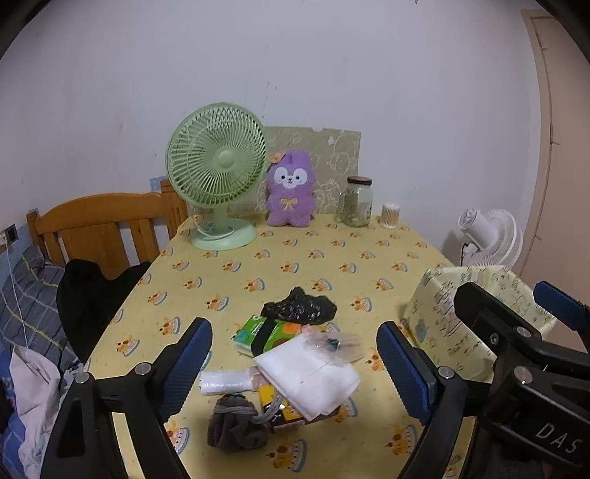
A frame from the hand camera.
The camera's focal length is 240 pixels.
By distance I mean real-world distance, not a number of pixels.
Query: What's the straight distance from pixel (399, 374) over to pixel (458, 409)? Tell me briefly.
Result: They're about 34 millimetres apart.
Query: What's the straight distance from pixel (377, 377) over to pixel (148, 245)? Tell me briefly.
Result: They're about 803 millimetres apart.
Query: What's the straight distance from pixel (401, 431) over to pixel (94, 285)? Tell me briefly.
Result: They're about 886 millimetres apart.
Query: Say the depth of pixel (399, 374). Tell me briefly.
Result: Maybe 79 millimetres.
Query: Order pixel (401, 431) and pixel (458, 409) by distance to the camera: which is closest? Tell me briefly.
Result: Pixel (458, 409), it seems.
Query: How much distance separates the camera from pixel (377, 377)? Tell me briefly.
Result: Pixel (377, 377) sits about 235 millimetres away.
